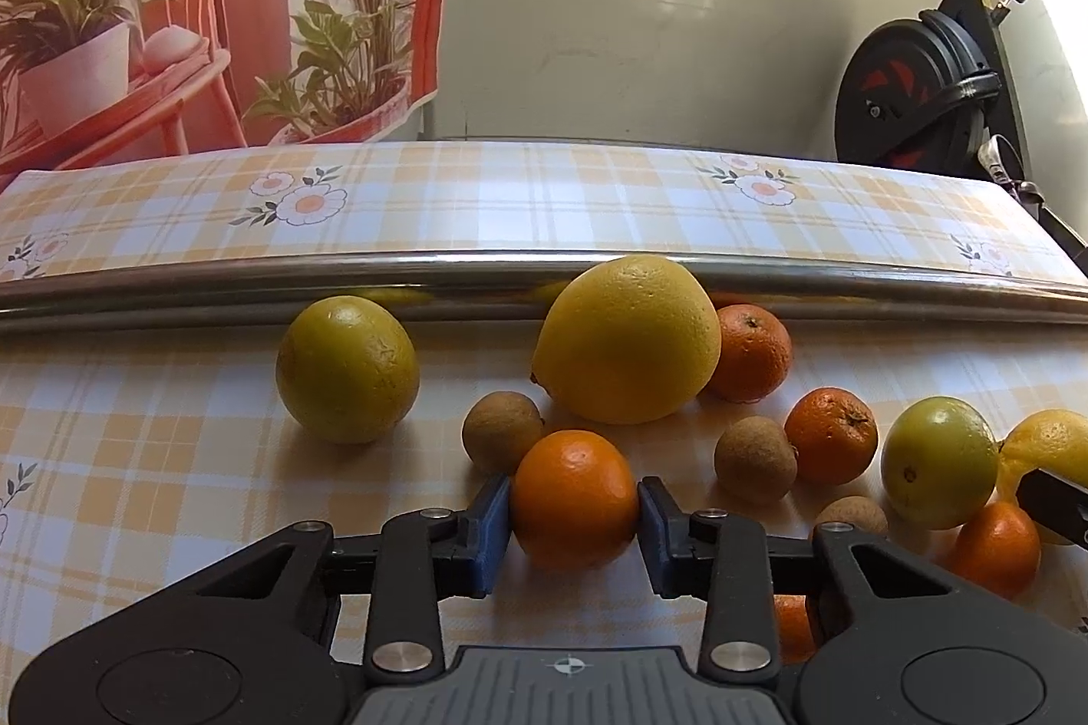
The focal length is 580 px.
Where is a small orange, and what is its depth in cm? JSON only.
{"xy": [575, 494], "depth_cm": 13.4}
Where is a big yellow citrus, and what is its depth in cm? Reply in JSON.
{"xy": [628, 341], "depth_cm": 17.5}
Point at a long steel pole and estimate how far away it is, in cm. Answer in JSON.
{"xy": [199, 287], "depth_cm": 19.7}
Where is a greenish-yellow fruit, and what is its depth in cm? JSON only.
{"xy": [348, 371], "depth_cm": 16.4}
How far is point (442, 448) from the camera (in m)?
0.191
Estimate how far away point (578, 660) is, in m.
0.061
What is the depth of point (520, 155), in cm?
33.6
